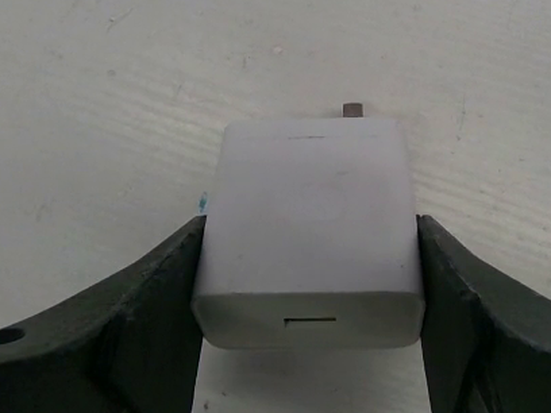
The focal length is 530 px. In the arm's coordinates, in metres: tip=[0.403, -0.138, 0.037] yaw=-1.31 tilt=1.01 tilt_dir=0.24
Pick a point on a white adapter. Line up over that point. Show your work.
White adapter: pixel (311, 261)
Where the gripper would land: (315, 230)
Offset right in the picture ≈ -0.001 m
Offset up in the picture ≈ -0.007 m
Picture right, in the arm's axes = (cos(yaw), sin(yaw)) = (cos(-1.31), sin(-1.31)) = (0.258, -0.966)
Picture up, in the arm's axes = (-sin(yaw), cos(yaw)) = (0.966, 0.258)
Move = offset right × picture right + offset up × picture up = -0.001 × (0.258, -0.966) + (-0.007) × (0.966, 0.258) = (-0.007, -0.001) m
Goal = tip + move = (0.403, -0.138) + (-0.007, -0.001) = (0.396, -0.139) m
Distance to move = √((-0.007)² + (-0.001)²) = 0.007 m
Already lined up (within 0.02 m)? 0.007 < 0.02, so yes
